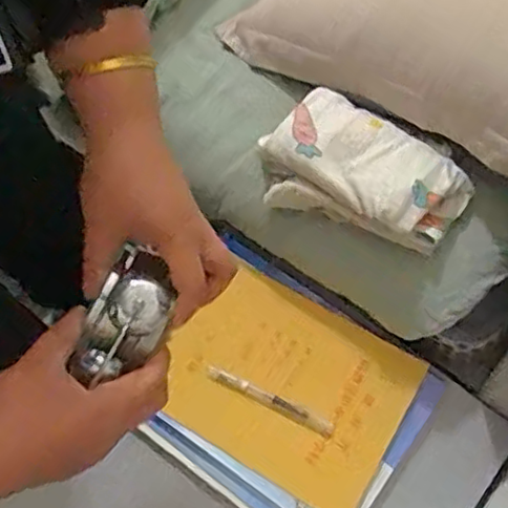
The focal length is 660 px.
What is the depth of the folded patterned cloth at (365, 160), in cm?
63.6
